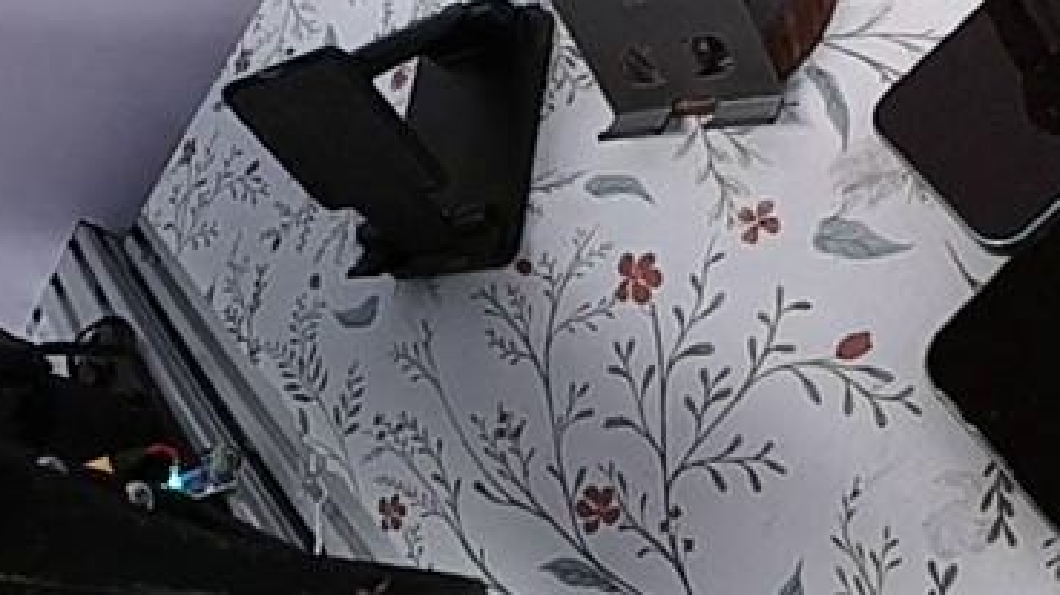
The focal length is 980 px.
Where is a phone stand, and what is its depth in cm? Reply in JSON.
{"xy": [435, 179], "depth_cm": 34.0}
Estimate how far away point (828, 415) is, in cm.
26.3
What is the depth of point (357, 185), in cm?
35.7
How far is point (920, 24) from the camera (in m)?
0.271
